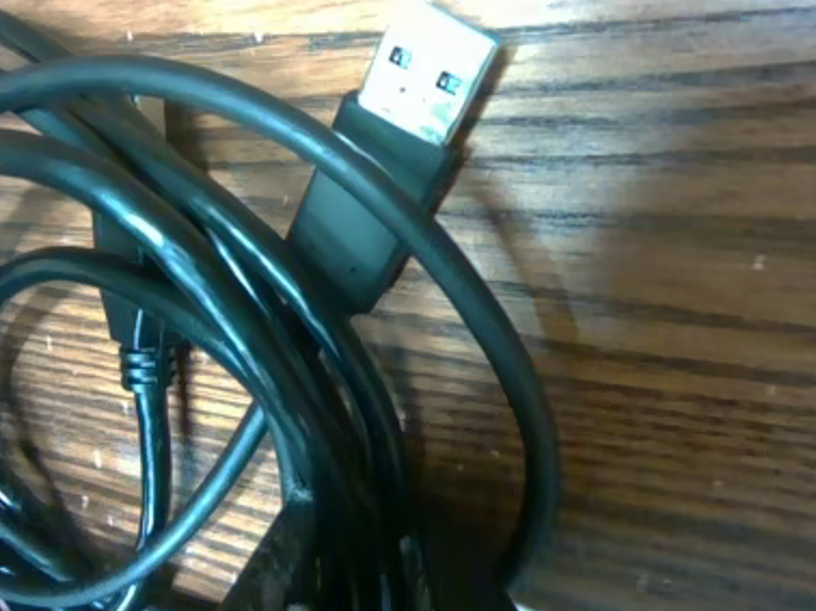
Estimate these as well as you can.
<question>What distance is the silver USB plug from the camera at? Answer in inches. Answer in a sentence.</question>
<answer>The camera's distance to the silver USB plug comes out to 3.2 inches.</answer>
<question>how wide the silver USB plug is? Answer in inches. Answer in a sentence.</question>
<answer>In reality, the silver USB plug is 0.5 inches wide.</answer>
